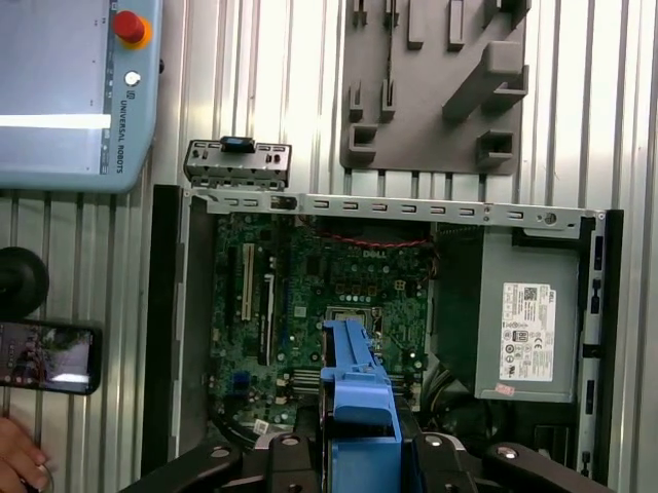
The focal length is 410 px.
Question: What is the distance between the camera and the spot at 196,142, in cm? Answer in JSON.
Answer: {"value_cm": 35}

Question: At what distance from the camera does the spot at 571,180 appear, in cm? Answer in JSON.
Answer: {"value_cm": 48}

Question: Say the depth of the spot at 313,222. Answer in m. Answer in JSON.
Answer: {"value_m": 0.46}

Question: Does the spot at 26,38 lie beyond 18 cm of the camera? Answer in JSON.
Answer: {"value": true}

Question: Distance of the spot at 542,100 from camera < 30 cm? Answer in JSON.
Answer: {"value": false}

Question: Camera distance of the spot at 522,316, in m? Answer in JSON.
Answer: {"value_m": 0.32}

